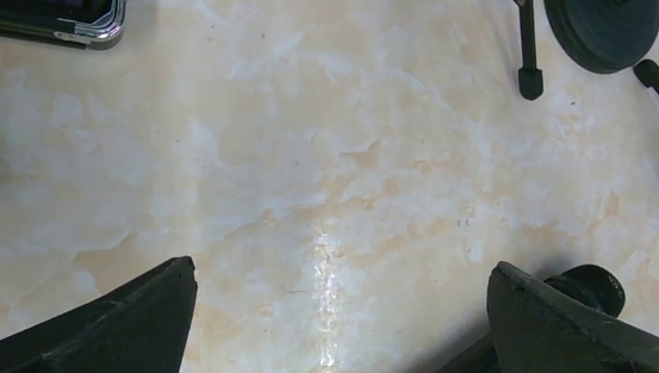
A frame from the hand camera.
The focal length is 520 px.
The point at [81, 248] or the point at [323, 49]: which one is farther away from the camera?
the point at [323, 49]
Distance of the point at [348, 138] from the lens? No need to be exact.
approximately 307 millimetres
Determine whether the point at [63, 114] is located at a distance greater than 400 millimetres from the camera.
no
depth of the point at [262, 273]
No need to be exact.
approximately 283 millimetres
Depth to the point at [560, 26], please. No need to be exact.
approximately 370 millimetres
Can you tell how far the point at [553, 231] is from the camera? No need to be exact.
approximately 366 millimetres
